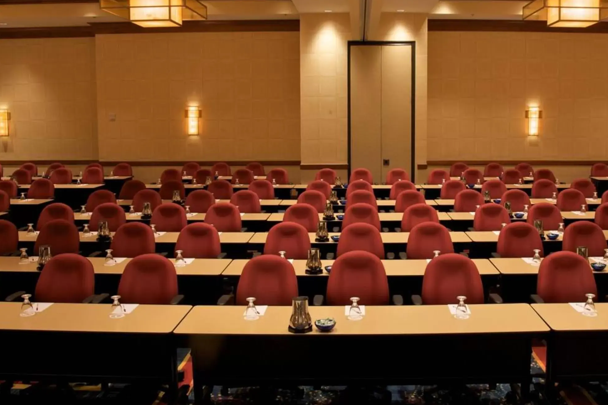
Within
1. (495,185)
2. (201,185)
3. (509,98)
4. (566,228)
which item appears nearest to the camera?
(566,228)

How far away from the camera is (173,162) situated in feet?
53.8

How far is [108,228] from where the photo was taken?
27.0 feet

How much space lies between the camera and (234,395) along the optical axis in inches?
202

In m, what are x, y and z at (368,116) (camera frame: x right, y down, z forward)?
(1.49, -1.99, 14.36)

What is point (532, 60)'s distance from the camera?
15.2m

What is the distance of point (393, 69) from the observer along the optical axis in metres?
14.2

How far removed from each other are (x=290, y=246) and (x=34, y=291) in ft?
8.23

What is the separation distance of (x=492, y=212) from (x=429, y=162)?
7412 mm

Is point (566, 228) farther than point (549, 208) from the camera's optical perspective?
No

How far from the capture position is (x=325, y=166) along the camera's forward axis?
48.1 ft

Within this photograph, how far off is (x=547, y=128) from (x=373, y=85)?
483cm

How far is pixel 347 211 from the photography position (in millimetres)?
8124

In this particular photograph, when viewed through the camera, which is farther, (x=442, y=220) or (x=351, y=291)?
(x=442, y=220)

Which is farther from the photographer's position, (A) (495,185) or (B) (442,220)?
(A) (495,185)

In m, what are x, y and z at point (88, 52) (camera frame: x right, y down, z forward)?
(-5.57, -3.92, 16.84)

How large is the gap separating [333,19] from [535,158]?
620 cm

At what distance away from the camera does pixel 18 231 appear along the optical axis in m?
7.96

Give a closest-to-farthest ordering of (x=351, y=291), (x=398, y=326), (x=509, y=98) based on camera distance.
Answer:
(x=398, y=326) → (x=351, y=291) → (x=509, y=98)

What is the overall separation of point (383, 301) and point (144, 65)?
41.2 ft

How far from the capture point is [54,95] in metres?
17.1

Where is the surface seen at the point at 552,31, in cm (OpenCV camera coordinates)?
(622, -430, 1509)

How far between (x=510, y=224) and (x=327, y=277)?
7.46ft
